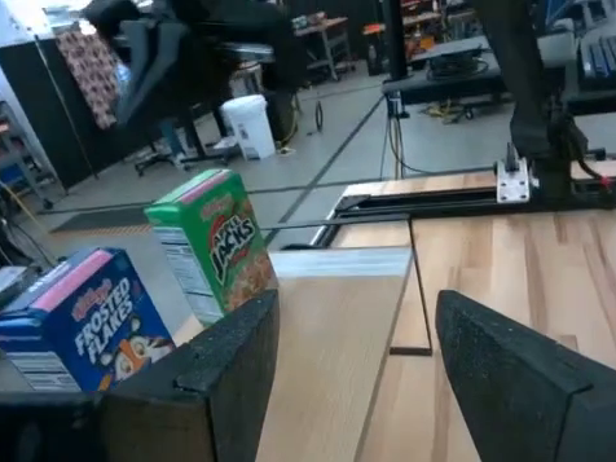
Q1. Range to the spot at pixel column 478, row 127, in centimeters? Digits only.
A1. 361.9

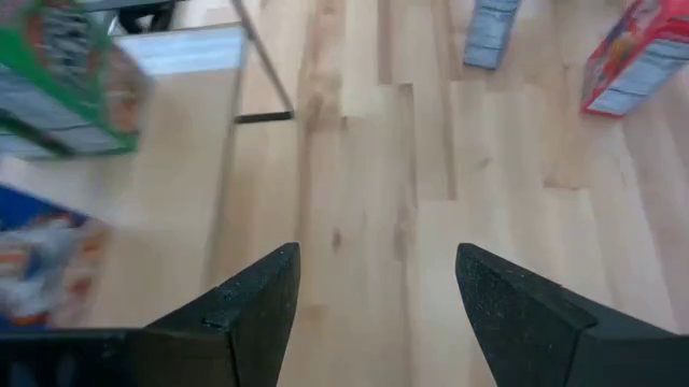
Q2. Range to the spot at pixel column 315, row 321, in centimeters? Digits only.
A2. 34.8

